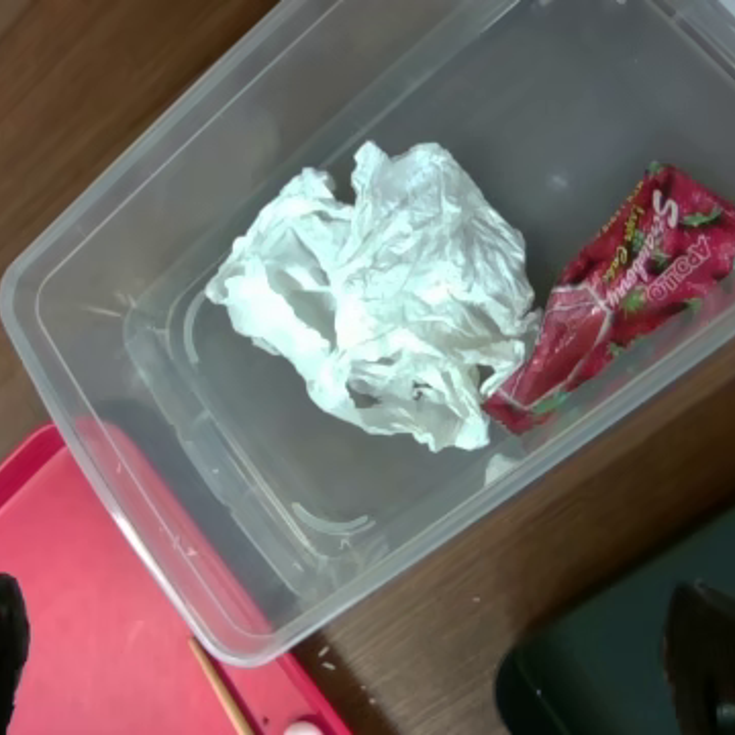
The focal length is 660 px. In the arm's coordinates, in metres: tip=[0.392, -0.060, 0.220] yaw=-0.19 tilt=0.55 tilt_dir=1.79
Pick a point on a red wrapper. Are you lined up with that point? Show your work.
Red wrapper: at (625, 286)
Going straight down, the gripper lands at: (460, 474)
Offset right in the image ≈ 0.074 m
Offset up in the image ≈ 0.083 m
Image right, in the arm's axes = (cos(yaw), sin(yaw)) = (cos(-0.19), sin(-0.19)) = (0.982, -0.189)
Image up, in the arm's axes = (-sin(yaw), cos(yaw)) = (0.189, 0.982)
Move = offset right × image right + offset up × image up = 0.074 × (0.982, -0.189) + 0.083 × (0.189, 0.982) = (0.088, 0.068) m
New position = tip + move = (0.392, -0.060) + (0.088, 0.068) = (0.480, 0.008) m
Length of the move = √(0.088² + 0.068²) = 0.111 m
Lined up (within 0.02 m)? 0.111 ≥ 0.02, so no
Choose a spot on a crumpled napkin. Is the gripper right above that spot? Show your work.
Crumpled napkin: at (380, 297)
Going straight down, the gripper lands at: (460, 474)
Offset right in the image ≈ -0.031 m
Offset up in the image ≈ 0.080 m
Image right, in the arm's axes = (cos(yaw), sin(yaw)) = (cos(-0.19), sin(-0.19)) = (0.982, -0.189)
Image up, in the arm's axes = (-sin(yaw), cos(yaw)) = (0.189, 0.982)
Move = offset right × image right + offset up × image up = -0.031 × (0.982, -0.189) + 0.080 × (0.189, 0.982) = (-0.015, 0.084) m
New position = tip + move = (0.392, -0.060) + (-0.015, 0.084) = (0.377, 0.024) m
Length of the move = √((-0.015)² + 0.084²) = 0.085 m
Lined up (within 0.02 m)? 0.085 ≥ 0.02, so no
